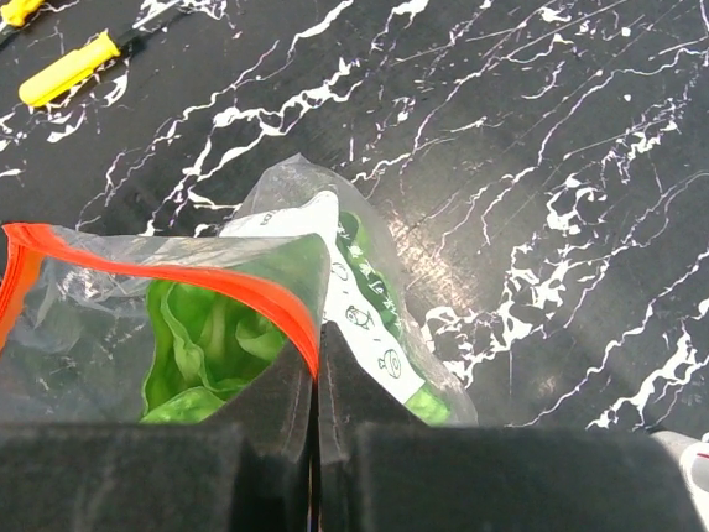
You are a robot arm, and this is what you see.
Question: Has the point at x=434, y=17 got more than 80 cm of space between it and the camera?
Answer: Nope

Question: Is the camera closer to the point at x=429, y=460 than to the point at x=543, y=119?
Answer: Yep

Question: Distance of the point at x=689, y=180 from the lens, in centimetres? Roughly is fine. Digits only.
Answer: 40

